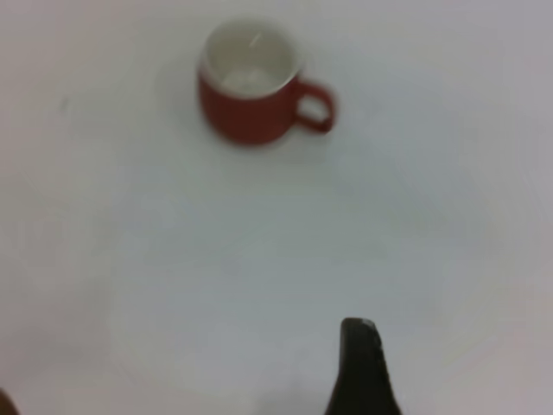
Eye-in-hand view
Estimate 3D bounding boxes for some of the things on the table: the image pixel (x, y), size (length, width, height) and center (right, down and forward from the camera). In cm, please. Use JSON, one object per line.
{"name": "red mug", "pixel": [251, 86], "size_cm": [11.3, 8.7, 8.6], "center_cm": [-1.3, -9.6, 46.2]}

